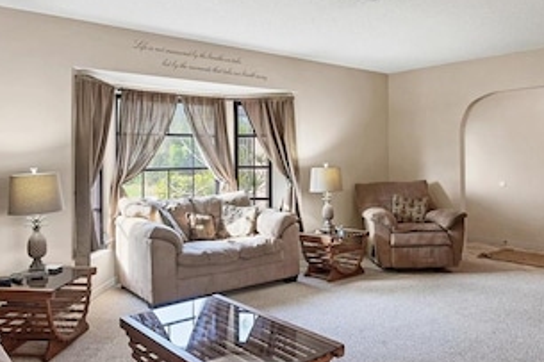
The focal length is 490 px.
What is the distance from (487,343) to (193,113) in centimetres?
360

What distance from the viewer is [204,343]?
2.55 metres

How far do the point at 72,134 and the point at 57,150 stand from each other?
0.64 feet

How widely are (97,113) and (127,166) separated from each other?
2.37 feet

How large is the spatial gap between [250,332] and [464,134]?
16.5 feet

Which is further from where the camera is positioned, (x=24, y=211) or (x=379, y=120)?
(x=379, y=120)

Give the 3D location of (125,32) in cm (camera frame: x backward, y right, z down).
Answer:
(-425, -133, -135)

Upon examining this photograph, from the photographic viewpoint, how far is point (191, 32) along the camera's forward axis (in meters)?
4.43

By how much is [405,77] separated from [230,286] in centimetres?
390

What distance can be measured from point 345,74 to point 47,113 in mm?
3806

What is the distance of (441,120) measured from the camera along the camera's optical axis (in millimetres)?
6312

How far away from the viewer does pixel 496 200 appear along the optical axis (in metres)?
7.05

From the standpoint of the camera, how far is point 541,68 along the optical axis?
5.39 meters

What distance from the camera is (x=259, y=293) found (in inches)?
183

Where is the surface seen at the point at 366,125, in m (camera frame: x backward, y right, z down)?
(-6.62, 1.25, -0.76)

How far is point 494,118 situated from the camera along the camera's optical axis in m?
7.00

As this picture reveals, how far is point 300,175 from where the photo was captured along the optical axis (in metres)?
5.92

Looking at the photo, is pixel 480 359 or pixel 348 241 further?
pixel 348 241

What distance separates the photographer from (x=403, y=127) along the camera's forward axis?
676 centimetres

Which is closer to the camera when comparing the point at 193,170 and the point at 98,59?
the point at 98,59

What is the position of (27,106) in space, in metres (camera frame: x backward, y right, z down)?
(-3.73, -1.96, -0.60)

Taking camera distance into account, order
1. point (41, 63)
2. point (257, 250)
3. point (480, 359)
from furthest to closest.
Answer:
point (257, 250) > point (41, 63) > point (480, 359)

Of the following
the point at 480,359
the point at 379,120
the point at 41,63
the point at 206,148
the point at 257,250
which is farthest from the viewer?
the point at 379,120
